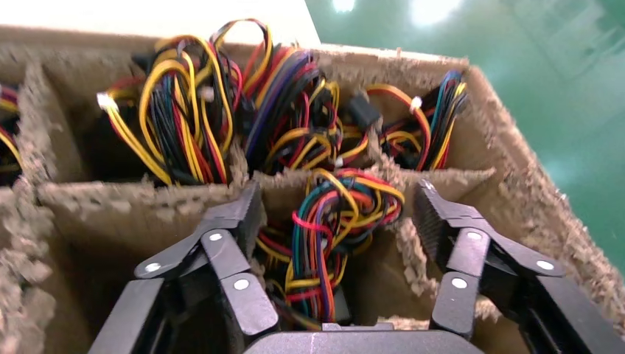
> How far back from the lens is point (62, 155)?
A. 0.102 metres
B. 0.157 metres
B. 0.157 metres
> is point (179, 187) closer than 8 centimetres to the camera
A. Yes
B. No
B. No
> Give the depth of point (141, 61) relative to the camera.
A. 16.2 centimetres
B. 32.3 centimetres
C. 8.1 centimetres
A. 16.2 centimetres
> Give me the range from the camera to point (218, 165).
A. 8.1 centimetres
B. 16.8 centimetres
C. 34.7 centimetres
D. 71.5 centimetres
B. 16.8 centimetres
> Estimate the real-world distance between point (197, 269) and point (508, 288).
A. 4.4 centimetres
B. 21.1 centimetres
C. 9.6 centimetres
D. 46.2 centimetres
C. 9.6 centimetres
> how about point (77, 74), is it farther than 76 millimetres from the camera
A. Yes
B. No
A. Yes
